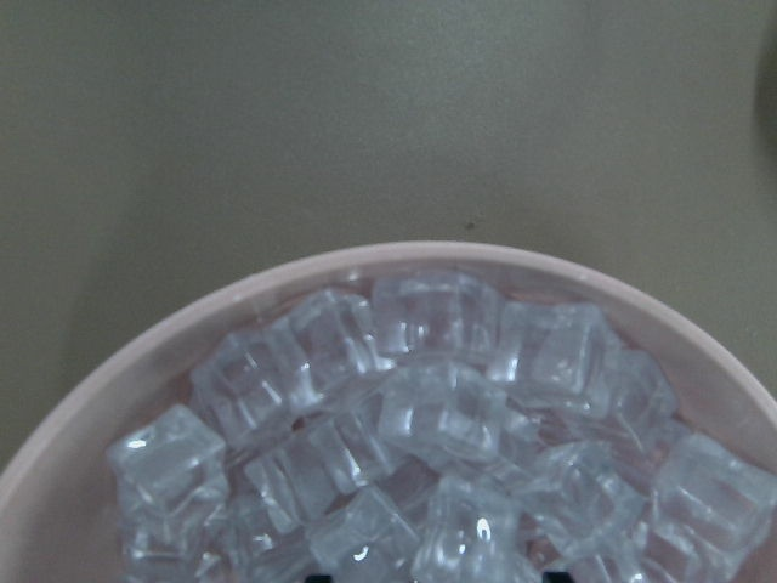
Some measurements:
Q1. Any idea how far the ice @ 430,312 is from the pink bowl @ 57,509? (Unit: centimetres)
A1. It's about 14.8 centimetres.

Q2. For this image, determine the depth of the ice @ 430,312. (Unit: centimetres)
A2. Roughly 16.5 centimetres from the viewpoint.

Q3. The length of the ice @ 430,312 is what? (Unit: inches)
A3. Looks like 1.4 inches.

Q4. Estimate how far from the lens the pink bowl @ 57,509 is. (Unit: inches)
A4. About 7.7 inches.

